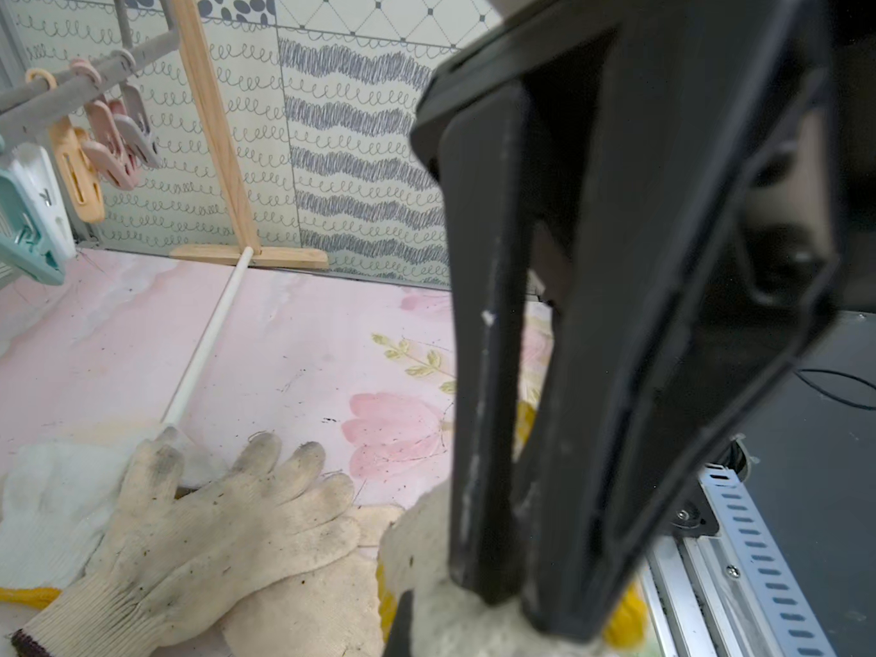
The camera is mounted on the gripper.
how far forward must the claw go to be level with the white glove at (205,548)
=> 15.7cm
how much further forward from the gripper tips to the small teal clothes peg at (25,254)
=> 15.0cm
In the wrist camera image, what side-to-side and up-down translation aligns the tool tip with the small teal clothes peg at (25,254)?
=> left 19.8cm, up 4.0cm
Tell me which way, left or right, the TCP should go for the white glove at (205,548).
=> left
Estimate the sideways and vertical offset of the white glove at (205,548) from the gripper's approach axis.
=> left 15.9cm, down 15.5cm
